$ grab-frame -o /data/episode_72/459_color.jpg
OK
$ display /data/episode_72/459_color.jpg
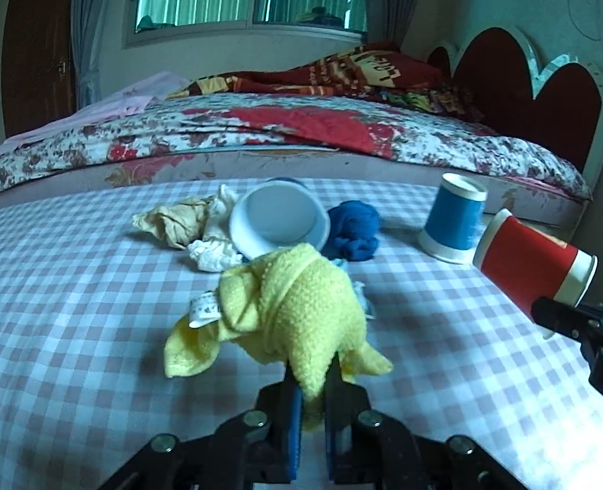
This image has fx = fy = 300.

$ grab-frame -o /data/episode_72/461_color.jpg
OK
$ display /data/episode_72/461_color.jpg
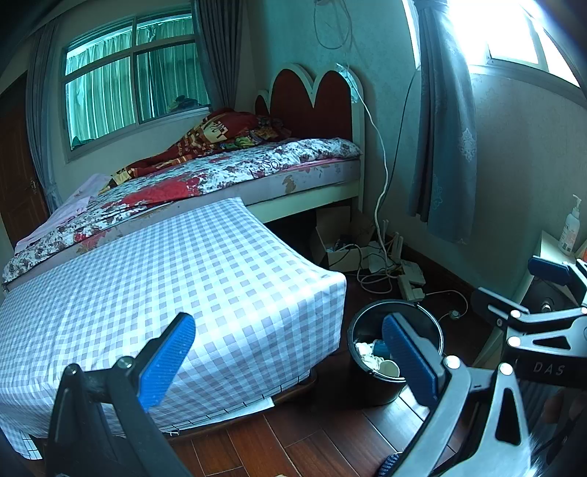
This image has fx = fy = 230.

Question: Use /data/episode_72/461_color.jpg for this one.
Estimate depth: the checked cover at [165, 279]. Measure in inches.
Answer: 15.3 inches

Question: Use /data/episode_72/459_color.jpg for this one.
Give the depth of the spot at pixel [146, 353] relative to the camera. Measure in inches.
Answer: 7.2 inches

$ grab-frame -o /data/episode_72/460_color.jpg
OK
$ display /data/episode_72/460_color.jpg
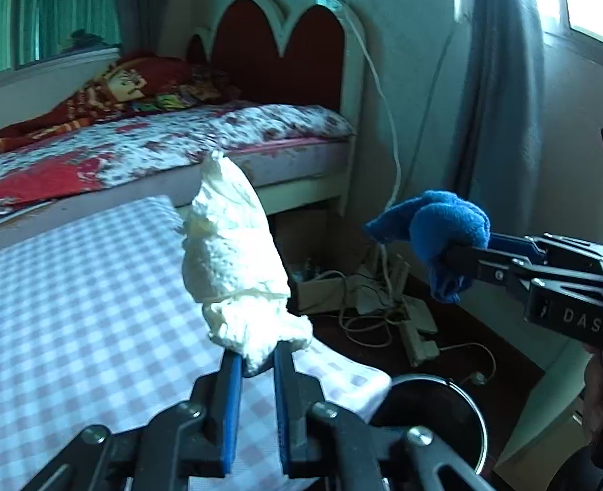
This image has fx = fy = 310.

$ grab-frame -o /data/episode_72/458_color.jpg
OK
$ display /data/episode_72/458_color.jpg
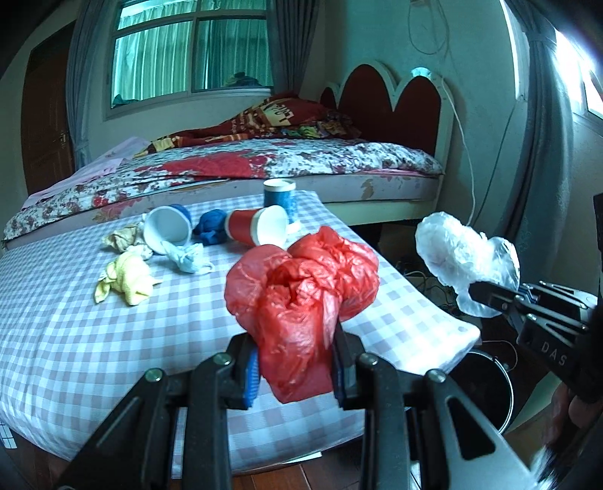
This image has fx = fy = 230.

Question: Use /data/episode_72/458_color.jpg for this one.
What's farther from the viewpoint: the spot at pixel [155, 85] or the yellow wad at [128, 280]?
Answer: the spot at pixel [155, 85]

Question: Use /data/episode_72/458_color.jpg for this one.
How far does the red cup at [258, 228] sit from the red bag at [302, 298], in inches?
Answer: 8.9 inches

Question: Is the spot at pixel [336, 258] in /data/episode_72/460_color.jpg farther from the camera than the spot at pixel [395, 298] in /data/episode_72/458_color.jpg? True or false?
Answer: true

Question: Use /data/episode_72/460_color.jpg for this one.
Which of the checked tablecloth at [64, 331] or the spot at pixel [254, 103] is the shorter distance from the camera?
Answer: the checked tablecloth at [64, 331]

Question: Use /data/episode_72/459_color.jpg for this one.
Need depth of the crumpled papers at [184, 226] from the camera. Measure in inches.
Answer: 11.1 inches

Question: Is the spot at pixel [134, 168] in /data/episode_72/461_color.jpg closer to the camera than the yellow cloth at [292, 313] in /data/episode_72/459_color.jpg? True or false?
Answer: false

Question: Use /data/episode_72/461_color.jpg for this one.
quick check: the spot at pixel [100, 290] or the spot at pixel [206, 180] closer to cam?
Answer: the spot at pixel [100, 290]

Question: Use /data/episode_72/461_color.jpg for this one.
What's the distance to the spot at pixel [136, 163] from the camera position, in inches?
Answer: 54.4 inches

